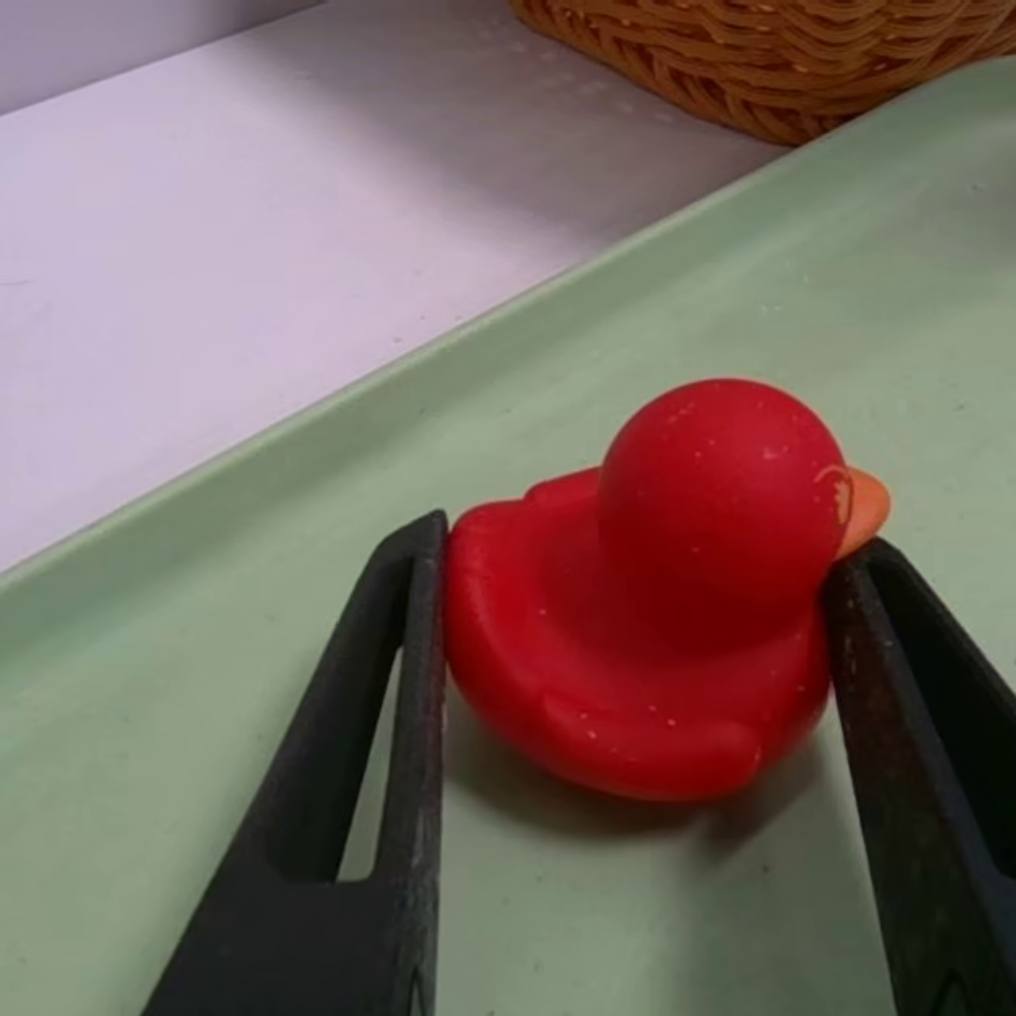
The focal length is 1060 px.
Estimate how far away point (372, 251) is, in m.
0.22
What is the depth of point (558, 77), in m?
0.27
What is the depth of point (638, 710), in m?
0.12
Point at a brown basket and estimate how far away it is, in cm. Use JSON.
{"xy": [775, 67], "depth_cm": 22.0}
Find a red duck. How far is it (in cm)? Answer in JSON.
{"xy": [636, 654], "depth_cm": 11.9}
